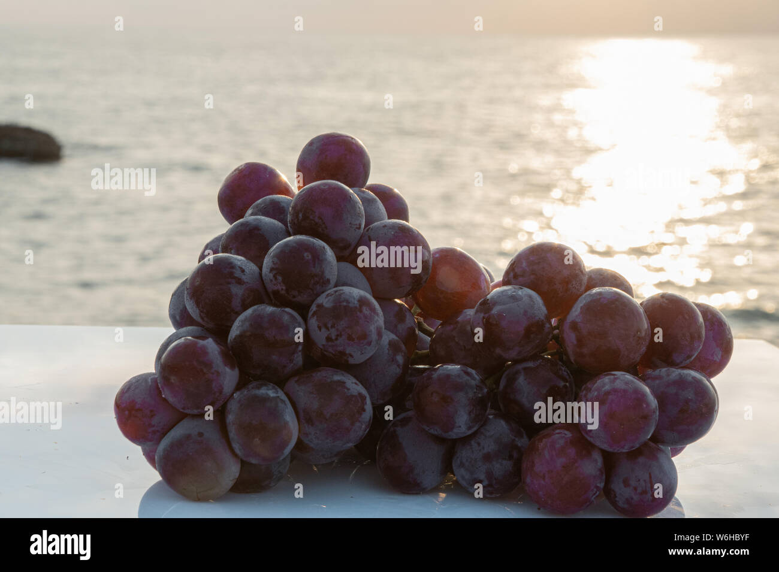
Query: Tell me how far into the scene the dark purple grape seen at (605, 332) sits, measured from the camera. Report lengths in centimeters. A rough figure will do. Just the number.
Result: 34
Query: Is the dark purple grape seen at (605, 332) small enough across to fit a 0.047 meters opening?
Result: yes
